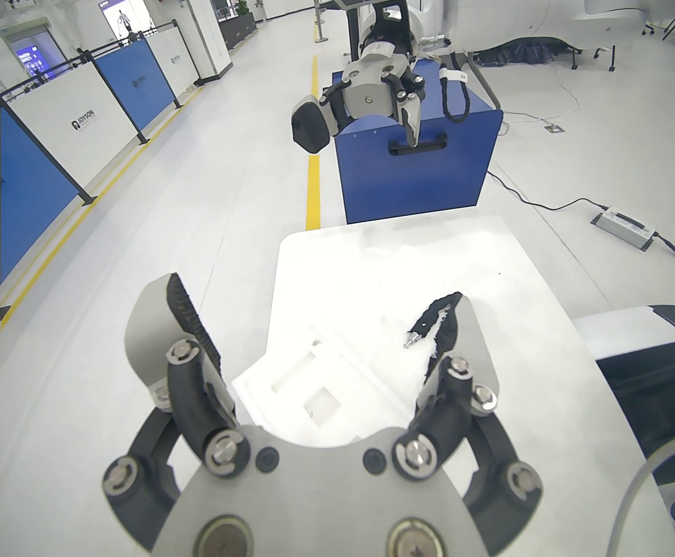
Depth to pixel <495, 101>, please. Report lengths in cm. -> 208.0 centimetres.
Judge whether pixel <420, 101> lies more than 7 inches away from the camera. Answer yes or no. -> Yes.
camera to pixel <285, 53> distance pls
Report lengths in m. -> 4.949 metres.
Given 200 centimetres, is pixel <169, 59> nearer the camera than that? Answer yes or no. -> No.
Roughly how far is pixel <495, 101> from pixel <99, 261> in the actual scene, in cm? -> 354.7 centimetres.
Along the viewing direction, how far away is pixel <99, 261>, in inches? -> 74.0 inches.
